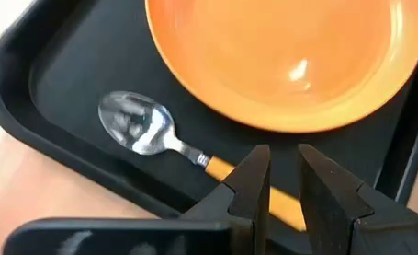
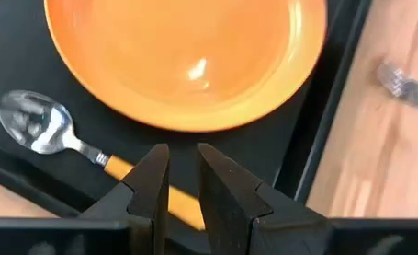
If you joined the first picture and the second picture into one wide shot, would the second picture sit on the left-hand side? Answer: No.
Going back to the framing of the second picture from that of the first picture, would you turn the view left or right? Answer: Right.
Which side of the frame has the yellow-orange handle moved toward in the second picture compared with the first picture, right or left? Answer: Left.
